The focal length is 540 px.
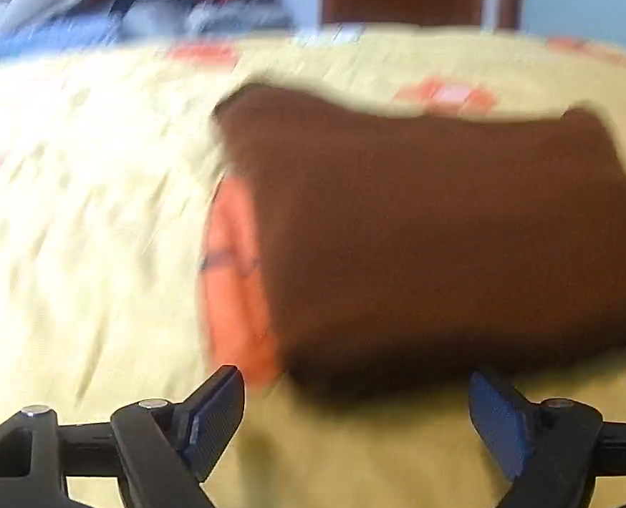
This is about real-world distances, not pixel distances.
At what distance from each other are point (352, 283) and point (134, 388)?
84 millimetres

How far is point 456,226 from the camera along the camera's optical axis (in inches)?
7.70

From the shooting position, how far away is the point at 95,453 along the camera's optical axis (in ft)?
0.30

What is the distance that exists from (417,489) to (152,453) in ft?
0.29

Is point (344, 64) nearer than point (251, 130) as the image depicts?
No

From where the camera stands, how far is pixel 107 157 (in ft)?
1.12

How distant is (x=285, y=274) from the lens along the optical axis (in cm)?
18.2

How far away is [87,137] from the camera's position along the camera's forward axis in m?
0.38

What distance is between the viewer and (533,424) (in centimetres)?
9.3

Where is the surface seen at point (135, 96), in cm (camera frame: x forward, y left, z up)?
(45.8, 16.5, 14.2)

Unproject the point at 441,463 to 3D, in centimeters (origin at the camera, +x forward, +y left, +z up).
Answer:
(14.9, -3.8, -6.4)

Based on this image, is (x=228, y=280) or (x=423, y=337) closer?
(x=423, y=337)

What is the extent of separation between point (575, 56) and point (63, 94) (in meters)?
0.64

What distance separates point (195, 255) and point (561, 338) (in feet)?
0.53

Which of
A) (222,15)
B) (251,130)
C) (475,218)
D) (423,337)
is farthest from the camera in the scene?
(222,15)

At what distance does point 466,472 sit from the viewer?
0.15 meters

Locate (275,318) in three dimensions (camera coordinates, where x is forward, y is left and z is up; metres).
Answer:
(0.170, 0.012, -0.020)

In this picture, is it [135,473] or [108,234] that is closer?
[135,473]

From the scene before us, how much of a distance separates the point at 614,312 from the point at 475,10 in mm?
2582

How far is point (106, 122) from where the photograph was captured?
400 mm

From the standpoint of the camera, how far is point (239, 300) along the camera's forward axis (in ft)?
0.71

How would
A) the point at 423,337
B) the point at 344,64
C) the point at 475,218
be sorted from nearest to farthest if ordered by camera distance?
the point at 423,337, the point at 475,218, the point at 344,64

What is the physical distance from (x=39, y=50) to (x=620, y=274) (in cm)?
96.2
